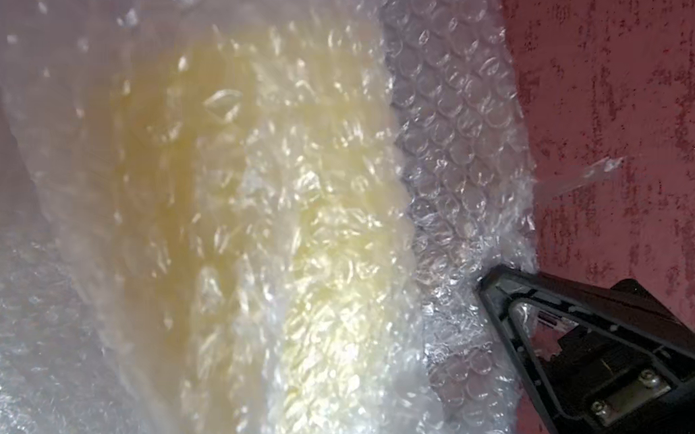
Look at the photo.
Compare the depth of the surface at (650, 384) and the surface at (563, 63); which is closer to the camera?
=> Weighing the surface at (650, 384) against the surface at (563, 63) for camera distance, the nearer is the surface at (650, 384).
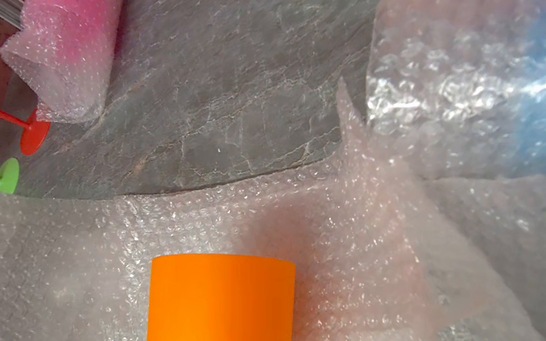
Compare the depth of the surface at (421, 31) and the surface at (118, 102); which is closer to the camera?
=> Weighing the surface at (421, 31) against the surface at (118, 102) for camera distance, the nearer is the surface at (421, 31).
